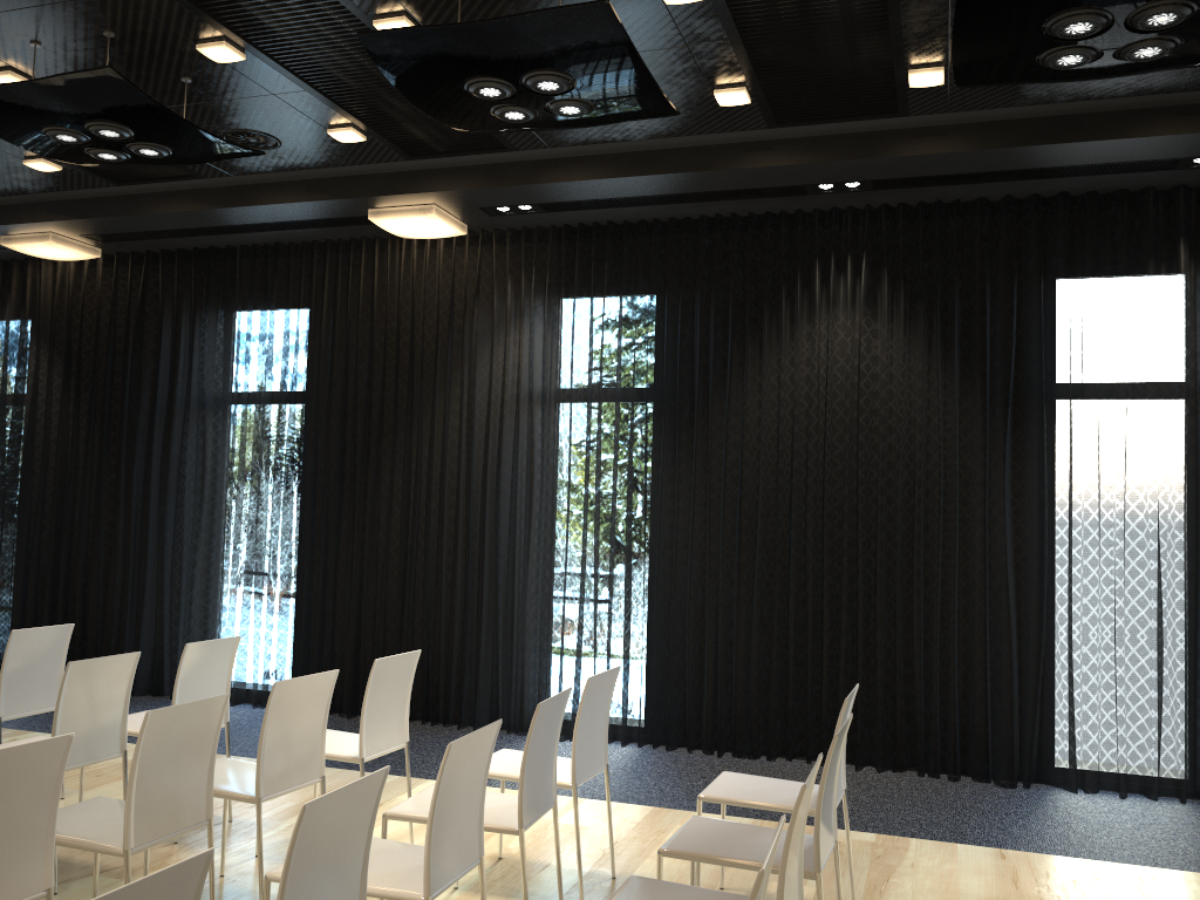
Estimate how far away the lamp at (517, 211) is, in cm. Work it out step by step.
Edge pixels: (483, 211), (544, 208)
Real size ≈ 40.5 cm
Size in pixels = sqrt((544 - 483)^2 + (211 - 208)^2) = 61 px
Focal length ≈ 1040 px
Distance = focal length * real size / size in pixels = 1040 * 40.5 / 61 = 690.5 cm
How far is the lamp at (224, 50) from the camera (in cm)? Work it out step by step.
Edge pixels: (196, 44), (245, 58)
Real size ≈ 24.4 cm
Size in pixels = sqrt((245 - 196)^2 + (58 - 44)^2) = 51 px
Distance = focal length * real size / size in pixels = 1040 * 24.4 / 51 = 497.6 cm
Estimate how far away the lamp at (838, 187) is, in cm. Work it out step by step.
Edge pixels: (814, 187), (862, 186)
Real size ≈ 29.2 cm
Size in pixels = sqrt((862 - 814)^2 + (187 - 186)^2) = 48 px
Distance = focal length * real size / size in pixels = 1040 * 29.2 / 48 = 632.7 cm
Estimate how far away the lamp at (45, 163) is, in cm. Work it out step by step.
Edge pixels: (24, 156), (61, 170)
Real size ≈ 25.7 cm
Size in pixels = sqrt((61 - 24)^2 + (170 - 156)^2) = 40 px
Distance = focal length * real size / size in pixels = 1040 * 25.7 / 40 = 668.2 cm
